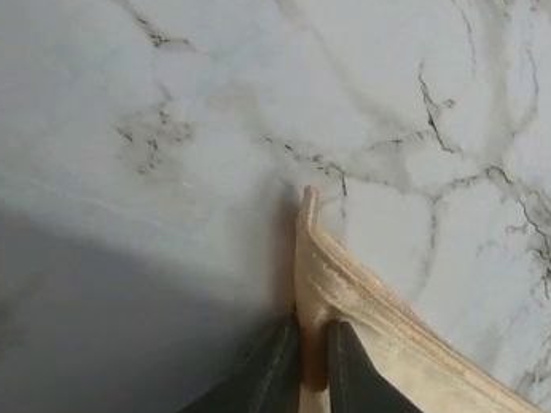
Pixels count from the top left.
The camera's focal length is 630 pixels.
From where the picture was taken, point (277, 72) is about 13.9 centimeters away.
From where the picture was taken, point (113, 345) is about 12.2 centimeters away.
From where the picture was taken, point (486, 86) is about 19.2 centimeters away.
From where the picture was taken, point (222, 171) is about 13.3 centimeters away.
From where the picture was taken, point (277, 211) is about 14.4 centimeters away.
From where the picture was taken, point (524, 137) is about 21.4 centimeters away.
